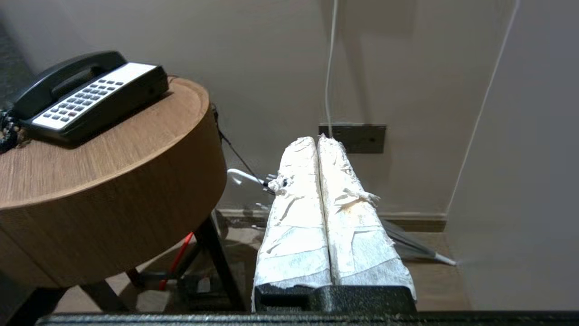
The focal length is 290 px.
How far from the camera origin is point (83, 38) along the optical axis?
0.701 meters

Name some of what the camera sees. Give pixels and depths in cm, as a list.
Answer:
- table (136, 180): 37.1 cm

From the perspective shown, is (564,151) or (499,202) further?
(499,202)

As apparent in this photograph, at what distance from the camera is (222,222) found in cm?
105.5

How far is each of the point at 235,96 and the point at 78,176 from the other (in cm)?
44.8

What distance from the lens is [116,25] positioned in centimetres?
67.6

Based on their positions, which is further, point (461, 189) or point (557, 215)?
point (461, 189)

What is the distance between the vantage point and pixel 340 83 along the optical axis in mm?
698

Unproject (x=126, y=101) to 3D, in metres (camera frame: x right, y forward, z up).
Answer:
(-0.273, 0.484, 0.106)

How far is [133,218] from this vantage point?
1.277 ft

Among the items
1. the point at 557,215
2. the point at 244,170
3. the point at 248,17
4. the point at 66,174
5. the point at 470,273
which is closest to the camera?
the point at 66,174

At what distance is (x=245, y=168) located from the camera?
0.894 m

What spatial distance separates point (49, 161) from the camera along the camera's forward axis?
0.404 meters

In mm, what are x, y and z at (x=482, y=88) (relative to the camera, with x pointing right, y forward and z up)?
(418, 634, 168)

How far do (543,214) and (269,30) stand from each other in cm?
61.1

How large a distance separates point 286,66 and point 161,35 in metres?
0.299

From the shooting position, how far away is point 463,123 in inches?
27.50

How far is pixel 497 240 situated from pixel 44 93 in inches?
34.29
